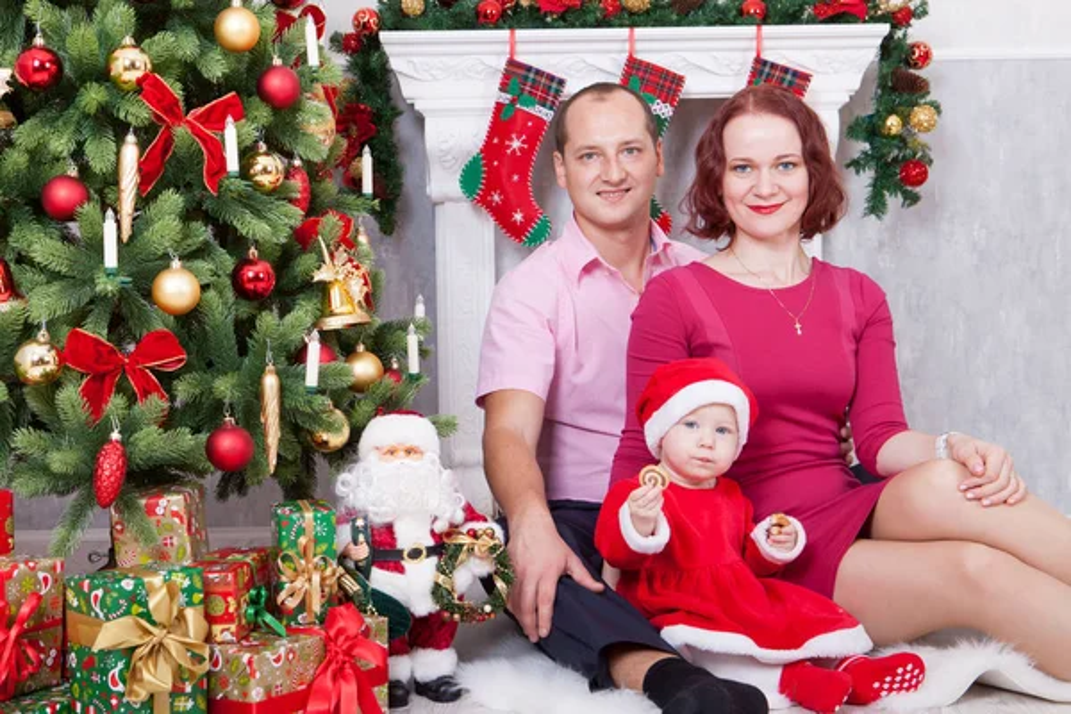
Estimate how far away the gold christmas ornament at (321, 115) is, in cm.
212.9
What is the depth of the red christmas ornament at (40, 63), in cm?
182.7
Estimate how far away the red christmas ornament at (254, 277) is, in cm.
199.7
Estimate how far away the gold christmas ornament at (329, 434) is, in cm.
205.3
